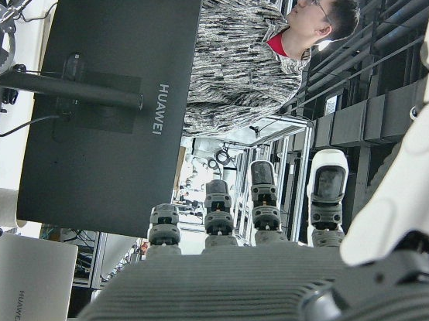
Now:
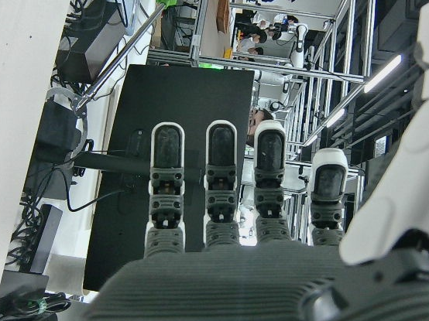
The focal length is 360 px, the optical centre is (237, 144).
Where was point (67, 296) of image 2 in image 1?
[0, 227]
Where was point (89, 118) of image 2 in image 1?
[19, 41]
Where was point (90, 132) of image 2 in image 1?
[22, 56]
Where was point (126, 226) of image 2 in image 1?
[62, 154]
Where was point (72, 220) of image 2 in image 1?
[3, 151]
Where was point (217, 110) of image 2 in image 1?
[161, 36]
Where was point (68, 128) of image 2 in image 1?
out of view
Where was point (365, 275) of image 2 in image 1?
on the gripper
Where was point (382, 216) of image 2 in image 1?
on the gripper
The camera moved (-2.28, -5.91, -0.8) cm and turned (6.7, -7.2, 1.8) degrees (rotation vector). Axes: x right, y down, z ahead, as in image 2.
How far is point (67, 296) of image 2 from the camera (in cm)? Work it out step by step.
Same point in image 1: (0, 227)
Lens distortion: small
Without the rotation = (0, 227) rotated by (-6.7, 7.2, -1.8) degrees = (57, 272)
Parallax in y = 272 - 296 = -24 px
Pixels from centre = 272 - 144 = 128 px
Depth = (focal length * move down - pixels from centre * move ahead) / parallax = (360 * (-5.91) - 128 * (-0.8)) / (-24) = (-2127.6 - (-102.4)) / (-24) = -2025.2 / (-24) = 84.4 cm
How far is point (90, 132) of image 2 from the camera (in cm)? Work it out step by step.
Same point in image 1: (22, 56)
Lens distortion: small
Without the rotation = (22, 56) rotated by (-6.7, 7.2, -1.8) degrees = (81, 109)
Parallax in y = 109 - 132 = -23 px
Pixels from centre = 109 - 144 = -35 px
Depth = (focal length * move down - pixels from centre * move ahead) / parallax = (360 * (-5.91) - (-35) * (-0.8)) / (-23) = (-2127.6 - 28) / (-23) = -2155.6 / (-23) = 93.7 cm
